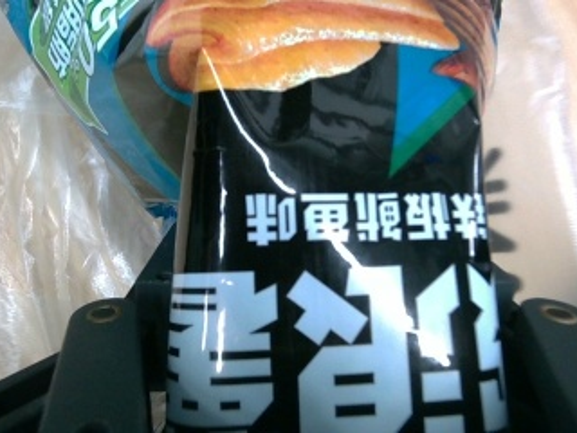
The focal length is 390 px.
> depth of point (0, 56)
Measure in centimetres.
approx. 16.7 centimetres
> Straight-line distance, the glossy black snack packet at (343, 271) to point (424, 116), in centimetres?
approx. 2.9 centimetres
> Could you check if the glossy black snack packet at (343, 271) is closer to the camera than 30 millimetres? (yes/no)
no
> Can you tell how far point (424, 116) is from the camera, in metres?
approx. 0.066 metres
